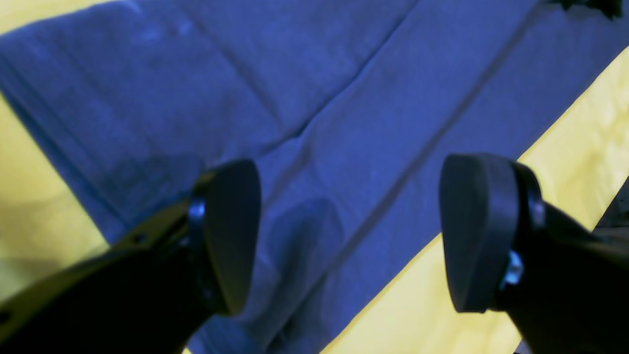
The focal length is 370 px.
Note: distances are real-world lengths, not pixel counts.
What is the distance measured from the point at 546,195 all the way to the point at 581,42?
0.161m

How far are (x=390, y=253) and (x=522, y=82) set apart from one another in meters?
0.189

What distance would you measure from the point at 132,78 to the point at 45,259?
0.069 metres

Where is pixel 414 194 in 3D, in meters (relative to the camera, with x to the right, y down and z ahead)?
(0.058, 0.010, 0.212)

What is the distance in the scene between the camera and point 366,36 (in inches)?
8.14

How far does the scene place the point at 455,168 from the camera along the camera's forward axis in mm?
99

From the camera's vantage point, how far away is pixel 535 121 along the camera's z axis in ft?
0.953

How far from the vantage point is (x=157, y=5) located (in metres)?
0.153

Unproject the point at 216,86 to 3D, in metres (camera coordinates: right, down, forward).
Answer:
(-0.039, -0.037, 0.161)

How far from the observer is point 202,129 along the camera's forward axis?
6.17 inches

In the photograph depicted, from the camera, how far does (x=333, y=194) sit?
0.183 meters

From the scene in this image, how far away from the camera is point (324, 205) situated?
7.05 inches

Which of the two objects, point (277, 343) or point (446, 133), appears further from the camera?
point (446, 133)

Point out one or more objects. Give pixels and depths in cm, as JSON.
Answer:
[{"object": "hem", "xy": [60, 141], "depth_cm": 13.5}]

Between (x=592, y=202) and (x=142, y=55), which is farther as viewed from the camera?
(x=592, y=202)

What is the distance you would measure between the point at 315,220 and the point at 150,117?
0.079m

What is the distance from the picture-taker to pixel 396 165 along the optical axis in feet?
0.679

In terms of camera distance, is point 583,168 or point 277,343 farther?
point 583,168
